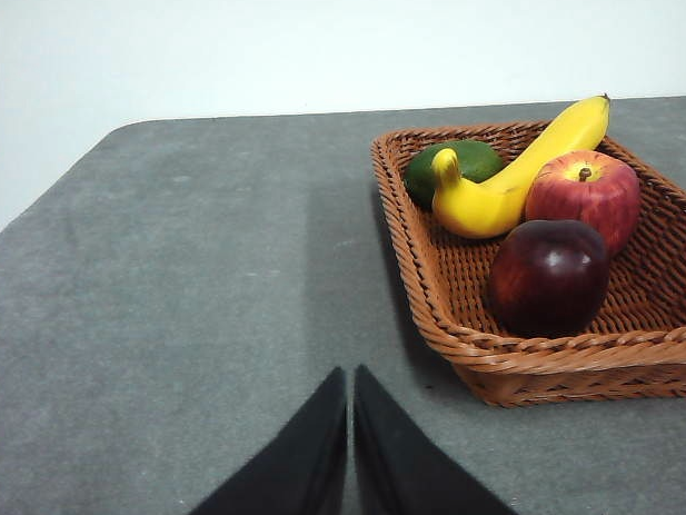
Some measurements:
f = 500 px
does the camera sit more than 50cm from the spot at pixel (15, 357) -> no
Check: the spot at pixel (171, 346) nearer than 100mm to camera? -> no
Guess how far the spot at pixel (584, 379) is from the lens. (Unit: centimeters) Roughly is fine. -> Looking through the camera, the spot at pixel (584, 379) is about 24cm away.
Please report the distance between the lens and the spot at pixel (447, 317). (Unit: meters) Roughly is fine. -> From where the picture was taken, the spot at pixel (447, 317) is about 0.23m away.
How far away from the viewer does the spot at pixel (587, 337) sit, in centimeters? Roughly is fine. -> In this image, the depth of the spot at pixel (587, 337) is roughly 21cm.
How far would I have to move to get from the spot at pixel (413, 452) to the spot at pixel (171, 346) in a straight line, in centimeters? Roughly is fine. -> The segment joining the spot at pixel (413, 452) and the spot at pixel (171, 346) has a length of 26cm.
